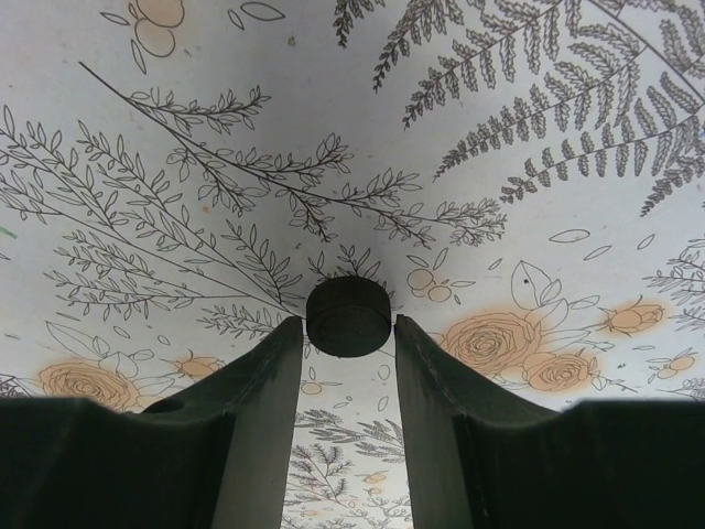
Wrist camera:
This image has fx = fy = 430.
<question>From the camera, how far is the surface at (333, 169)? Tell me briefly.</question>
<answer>4.7 inches, roughly.</answer>
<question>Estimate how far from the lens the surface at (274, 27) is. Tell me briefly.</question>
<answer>3.8 inches from the camera.</answer>
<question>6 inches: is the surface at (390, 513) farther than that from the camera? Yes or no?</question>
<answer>Yes.</answer>
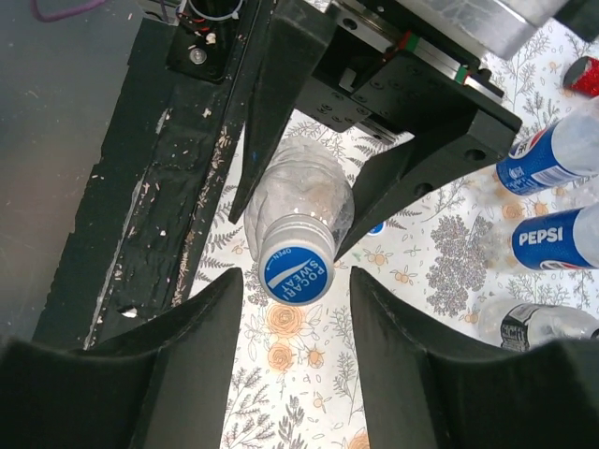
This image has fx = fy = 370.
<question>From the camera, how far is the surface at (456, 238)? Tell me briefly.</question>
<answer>17.4 inches, roughly.</answer>
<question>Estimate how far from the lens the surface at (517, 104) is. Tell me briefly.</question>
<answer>18.7 inches from the camera.</answer>
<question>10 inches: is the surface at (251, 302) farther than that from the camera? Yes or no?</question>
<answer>Yes.</answer>
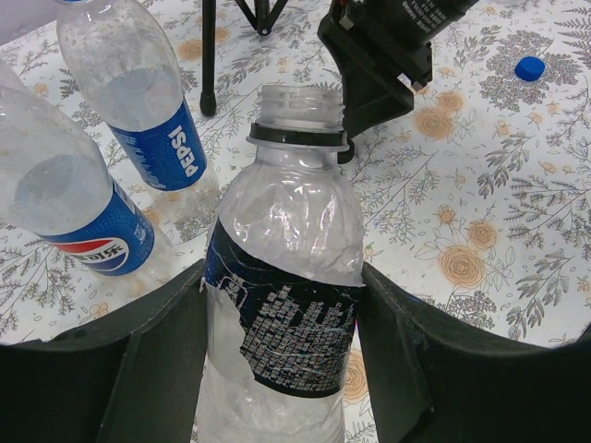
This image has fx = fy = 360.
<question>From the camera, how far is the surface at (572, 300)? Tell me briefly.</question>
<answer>12.7 inches, roughly.</answer>
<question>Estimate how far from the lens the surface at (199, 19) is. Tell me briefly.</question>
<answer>19.4 inches from the camera.</answer>
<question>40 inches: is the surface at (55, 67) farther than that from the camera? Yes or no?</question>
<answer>No.</answer>
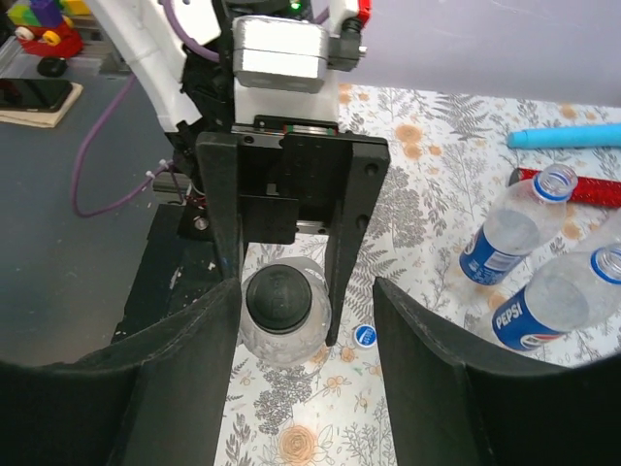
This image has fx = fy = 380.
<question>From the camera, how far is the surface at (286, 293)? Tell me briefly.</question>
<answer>6.5 inches, roughly.</answer>
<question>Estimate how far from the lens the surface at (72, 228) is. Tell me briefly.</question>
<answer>22.2 inches from the camera.</answer>
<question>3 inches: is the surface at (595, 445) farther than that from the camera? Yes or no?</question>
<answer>No.</answer>
